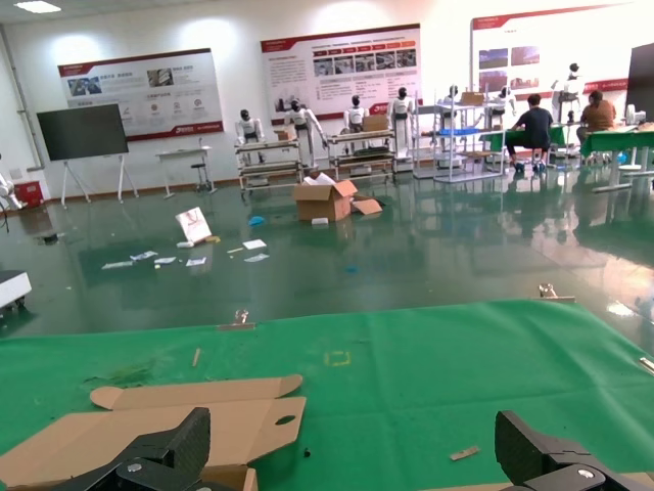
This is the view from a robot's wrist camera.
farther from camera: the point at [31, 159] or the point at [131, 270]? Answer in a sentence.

Given the point at [31, 159] and the point at [131, 270], the farther one from the lens is the point at [31, 159].

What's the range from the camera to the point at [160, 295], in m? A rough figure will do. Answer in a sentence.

The camera is separated from the point at [160, 295] by 3.0 m.

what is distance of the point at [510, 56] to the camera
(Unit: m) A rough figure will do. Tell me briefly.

The point at [510, 56] sits 5.9 m from the camera.

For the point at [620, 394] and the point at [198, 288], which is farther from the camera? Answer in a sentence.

Measured from the camera, the farther of the point at [620, 394] and the point at [198, 288] is the point at [198, 288].

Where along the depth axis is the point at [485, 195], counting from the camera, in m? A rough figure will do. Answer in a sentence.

The camera is separated from the point at [485, 195] by 5.2 m.

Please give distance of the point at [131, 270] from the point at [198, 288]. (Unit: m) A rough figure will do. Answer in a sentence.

Between the point at [131, 270] and the point at [198, 288], the distance is 0.9 m.

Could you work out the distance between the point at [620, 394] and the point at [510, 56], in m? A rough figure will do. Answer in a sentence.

The estimated distance from the point at [510, 56] to the point at [620, 394] is 6.7 m.

